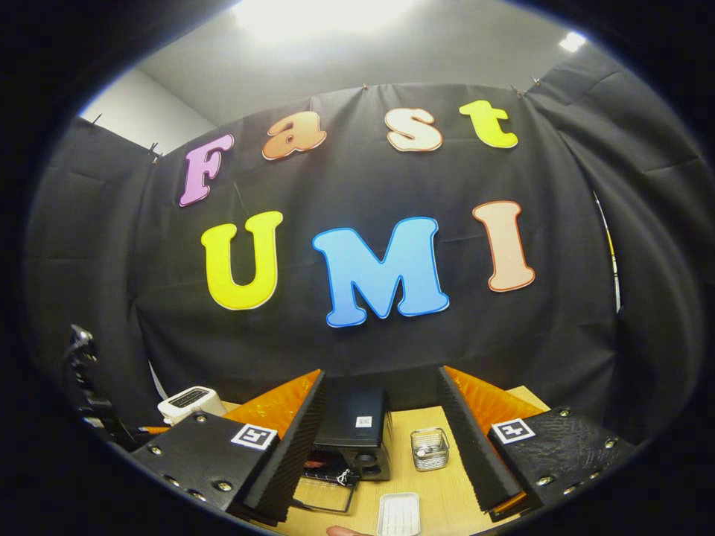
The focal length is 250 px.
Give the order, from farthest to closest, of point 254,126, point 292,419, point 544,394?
1. point 254,126
2. point 544,394
3. point 292,419

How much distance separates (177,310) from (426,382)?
0.85 meters

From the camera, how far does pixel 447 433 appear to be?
1.412 ft

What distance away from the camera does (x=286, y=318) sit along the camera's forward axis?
0.62 metres

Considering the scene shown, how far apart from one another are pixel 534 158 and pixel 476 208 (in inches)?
13.68

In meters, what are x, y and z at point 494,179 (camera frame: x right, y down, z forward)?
(0.397, -0.302, 0.570)

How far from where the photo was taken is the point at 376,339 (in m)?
0.58

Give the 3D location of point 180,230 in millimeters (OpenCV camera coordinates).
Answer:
(-660, -160, 693)

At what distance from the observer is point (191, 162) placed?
71.5 cm

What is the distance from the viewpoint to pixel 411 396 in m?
0.56

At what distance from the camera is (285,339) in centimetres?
61.4

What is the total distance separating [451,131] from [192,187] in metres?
0.94

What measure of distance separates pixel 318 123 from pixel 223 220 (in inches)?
18.68

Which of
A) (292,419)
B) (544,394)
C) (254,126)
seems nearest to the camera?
(292,419)

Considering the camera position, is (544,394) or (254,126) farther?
(254,126)

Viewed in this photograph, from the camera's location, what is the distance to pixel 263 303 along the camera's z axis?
0.63m

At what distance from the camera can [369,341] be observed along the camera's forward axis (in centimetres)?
58.6

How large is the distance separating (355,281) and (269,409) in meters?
0.51

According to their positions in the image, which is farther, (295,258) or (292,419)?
(295,258)

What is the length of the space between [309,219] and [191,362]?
70.2cm

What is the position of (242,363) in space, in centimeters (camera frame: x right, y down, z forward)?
(-36.6, 33.4, 62.7)

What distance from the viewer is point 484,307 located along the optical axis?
21.81 inches
